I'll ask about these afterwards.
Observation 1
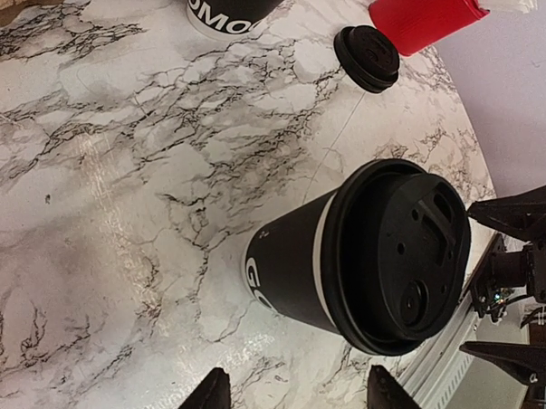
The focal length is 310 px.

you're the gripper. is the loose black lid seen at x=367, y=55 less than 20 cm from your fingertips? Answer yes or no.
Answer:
no
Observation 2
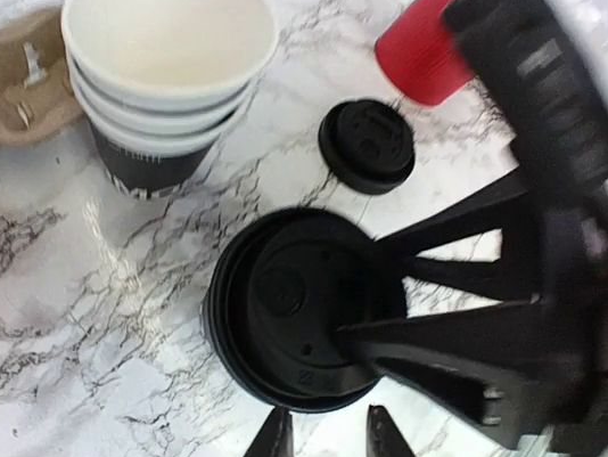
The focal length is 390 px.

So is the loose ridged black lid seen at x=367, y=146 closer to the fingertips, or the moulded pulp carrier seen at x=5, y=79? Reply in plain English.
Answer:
The loose ridged black lid, it's closer.
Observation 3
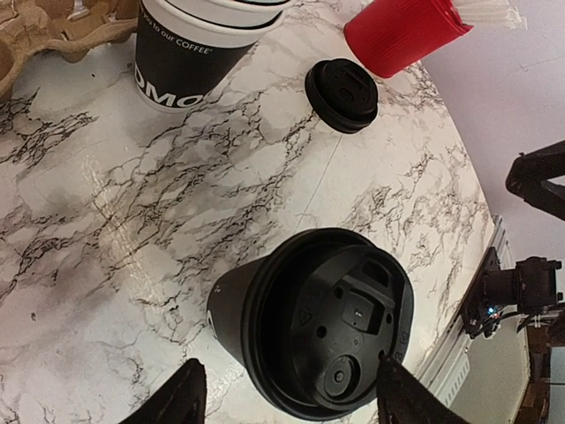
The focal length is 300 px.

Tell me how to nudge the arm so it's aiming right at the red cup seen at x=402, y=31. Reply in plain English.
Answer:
That's 14 cm right and 17 cm up.
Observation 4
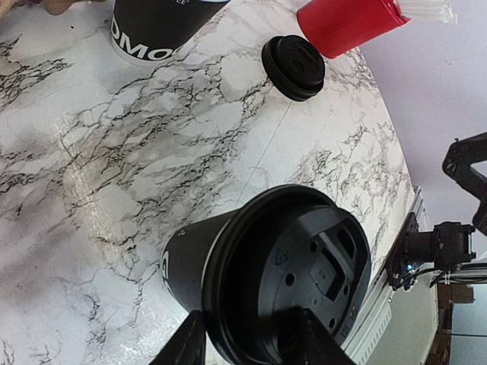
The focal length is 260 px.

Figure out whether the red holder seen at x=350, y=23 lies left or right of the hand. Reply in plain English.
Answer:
Hmm, right.
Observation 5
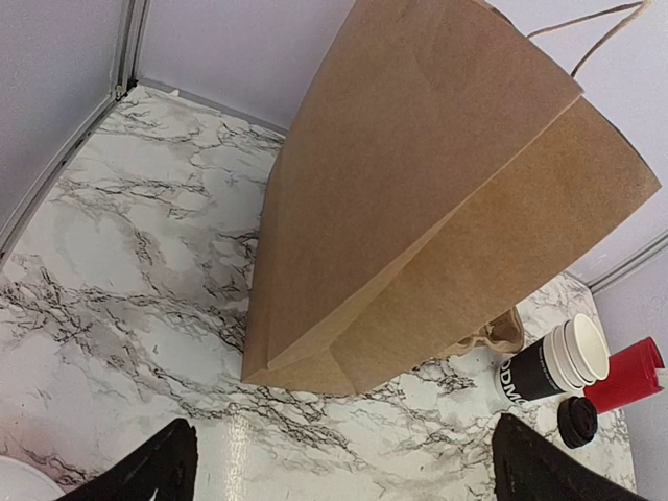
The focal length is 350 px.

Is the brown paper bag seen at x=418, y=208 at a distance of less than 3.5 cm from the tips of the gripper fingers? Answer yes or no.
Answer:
no
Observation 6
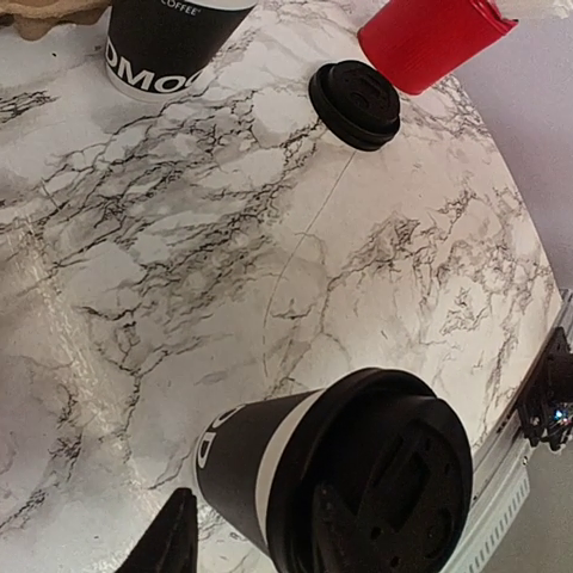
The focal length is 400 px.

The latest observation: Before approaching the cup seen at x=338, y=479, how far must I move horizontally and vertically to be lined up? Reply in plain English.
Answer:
Move the gripper 2 cm right and 0 cm up.
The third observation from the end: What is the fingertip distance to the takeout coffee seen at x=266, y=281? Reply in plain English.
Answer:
3 cm, roughly.
